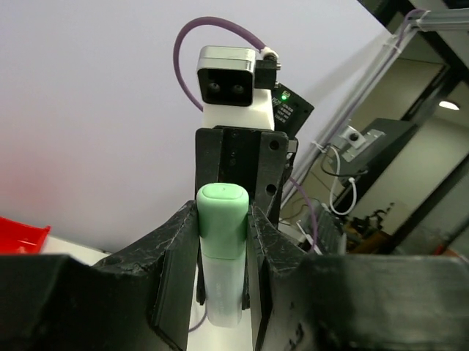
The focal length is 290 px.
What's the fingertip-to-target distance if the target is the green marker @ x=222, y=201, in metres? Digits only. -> 0.028
